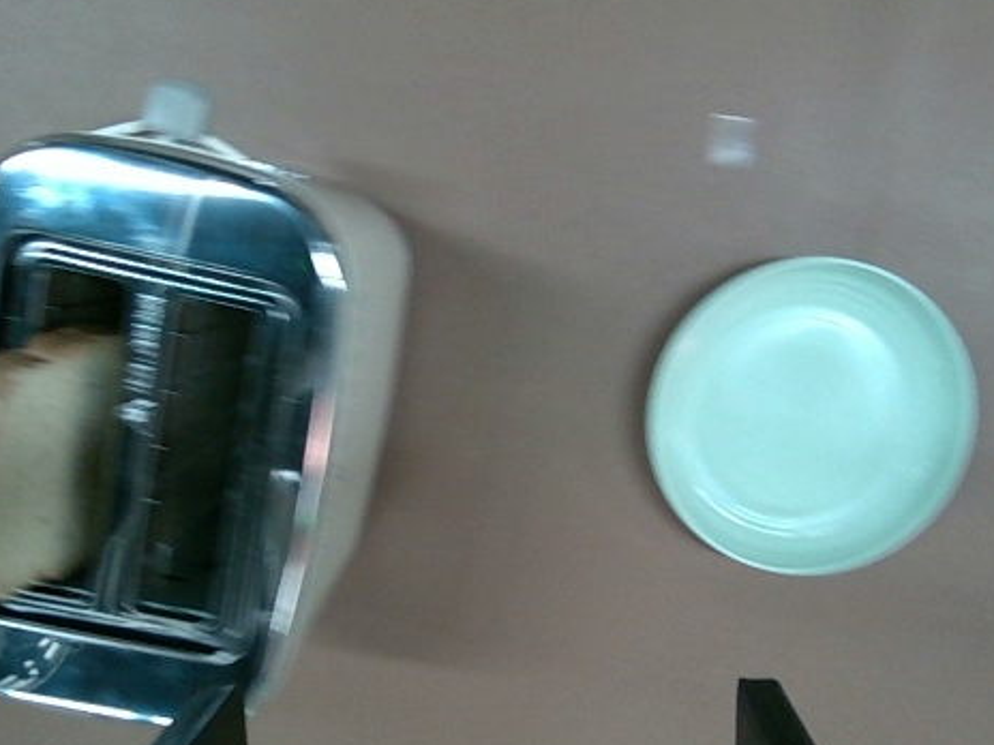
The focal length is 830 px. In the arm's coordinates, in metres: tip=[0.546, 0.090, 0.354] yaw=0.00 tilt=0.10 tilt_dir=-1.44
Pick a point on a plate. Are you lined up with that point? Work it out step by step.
Plate: at (810, 401)
Spot straight below the gripper: (524, 378)
Gap right in the image ≈ 0.179 m
Gap up in the image ≈ -0.017 m
Image right, in the arm's axes = (cos(yaw), sin(yaw)) = (cos(0.00), sin(0.00)) = (1.000, 0.000)
Image up, in the arm's axes = (-sin(yaw), cos(yaw)) = (0.000, 1.000)
Move = gap right × image right + gap up × image up = 0.179 × (1.000, 0.000) + (-0.017) × (0.000, 1.000) = (0.179, -0.017) m
Goal = tip + move = (0.546, 0.090) + (0.179, -0.017) = (0.725, 0.073) m
Length of the move = √(0.179² + (-0.017)²) = 0.180 m
Lined up (within 0.02 m)? 0.180 ≥ 0.02, so no
